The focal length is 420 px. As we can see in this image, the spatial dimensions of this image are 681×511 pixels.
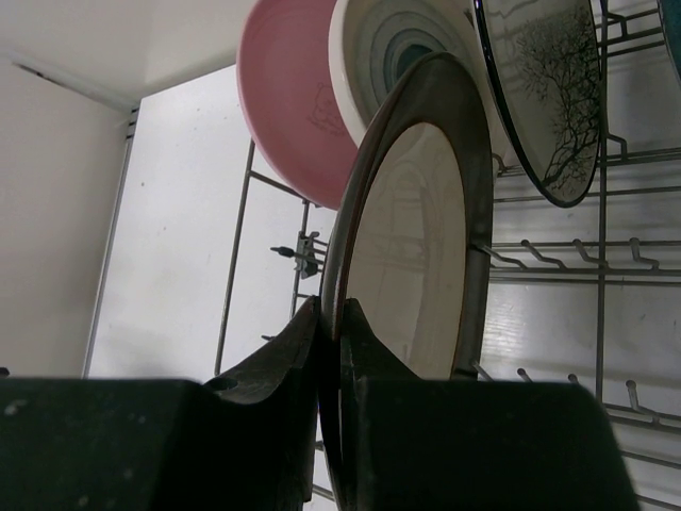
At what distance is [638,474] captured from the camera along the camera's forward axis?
0.296 meters

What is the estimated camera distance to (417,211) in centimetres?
20.8

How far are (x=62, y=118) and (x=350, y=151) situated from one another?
730 millimetres

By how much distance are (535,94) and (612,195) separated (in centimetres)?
12.9

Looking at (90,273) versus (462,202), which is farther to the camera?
(90,273)

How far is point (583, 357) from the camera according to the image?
330mm

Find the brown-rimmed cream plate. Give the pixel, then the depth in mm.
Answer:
(410, 256), 208 mm

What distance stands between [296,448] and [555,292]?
0.336 metres

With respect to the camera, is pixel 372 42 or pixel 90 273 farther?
pixel 90 273

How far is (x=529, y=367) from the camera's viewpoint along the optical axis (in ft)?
1.151

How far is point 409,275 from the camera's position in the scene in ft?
0.685

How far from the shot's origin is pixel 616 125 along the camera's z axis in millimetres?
345

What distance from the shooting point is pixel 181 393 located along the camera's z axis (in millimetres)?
33

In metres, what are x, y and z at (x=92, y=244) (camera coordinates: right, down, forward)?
(-0.535, -0.017, 0.860)

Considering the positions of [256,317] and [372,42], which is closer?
[372,42]

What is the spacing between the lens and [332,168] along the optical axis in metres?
0.359

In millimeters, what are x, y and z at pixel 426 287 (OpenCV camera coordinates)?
(41, 19, 226)

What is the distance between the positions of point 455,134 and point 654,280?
21.4cm
